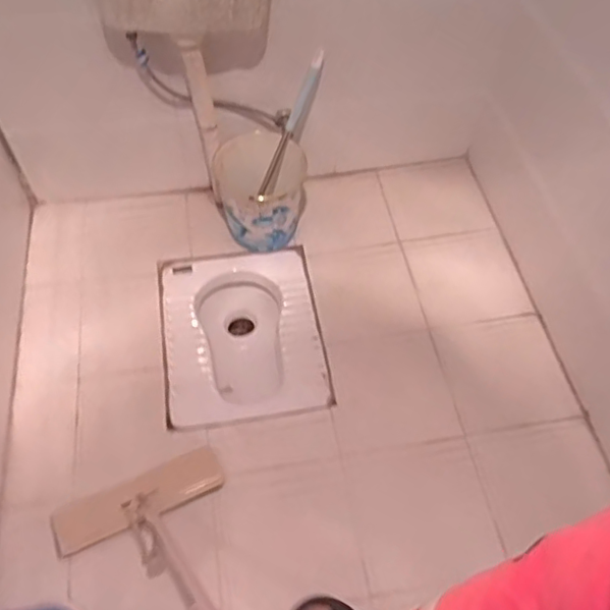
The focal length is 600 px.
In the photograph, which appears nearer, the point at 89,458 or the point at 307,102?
the point at 89,458

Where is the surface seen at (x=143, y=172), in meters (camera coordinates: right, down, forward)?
(-0.552, -0.451, 2.053)

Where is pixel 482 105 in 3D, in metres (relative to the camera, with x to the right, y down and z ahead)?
(0.544, -0.613, 1.839)

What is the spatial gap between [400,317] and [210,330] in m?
0.56

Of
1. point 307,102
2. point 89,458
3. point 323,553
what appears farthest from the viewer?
point 307,102

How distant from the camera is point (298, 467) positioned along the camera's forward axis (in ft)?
4.75

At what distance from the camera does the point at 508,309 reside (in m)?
1.80

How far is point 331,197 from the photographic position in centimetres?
202.4

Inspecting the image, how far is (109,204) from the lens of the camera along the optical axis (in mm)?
1975

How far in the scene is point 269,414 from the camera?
1.58 metres

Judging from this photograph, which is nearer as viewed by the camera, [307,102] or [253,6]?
[253,6]

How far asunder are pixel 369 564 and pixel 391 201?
3.809 feet

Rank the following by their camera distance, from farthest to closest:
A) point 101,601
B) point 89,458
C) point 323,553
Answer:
point 89,458
point 323,553
point 101,601

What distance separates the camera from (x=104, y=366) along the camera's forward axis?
1.66 metres

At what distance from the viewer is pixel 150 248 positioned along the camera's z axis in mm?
1902

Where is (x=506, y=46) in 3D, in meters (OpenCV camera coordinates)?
(0.538, -0.690, 1.598)

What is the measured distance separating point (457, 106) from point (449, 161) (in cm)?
23.7

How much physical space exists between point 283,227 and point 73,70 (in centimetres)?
73.1

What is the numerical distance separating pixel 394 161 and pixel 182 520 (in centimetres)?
137.1

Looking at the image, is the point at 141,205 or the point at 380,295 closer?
the point at 380,295

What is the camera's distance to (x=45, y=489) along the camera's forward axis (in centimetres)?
141.9

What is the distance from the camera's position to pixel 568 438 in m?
1.55

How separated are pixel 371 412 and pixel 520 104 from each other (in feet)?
3.24
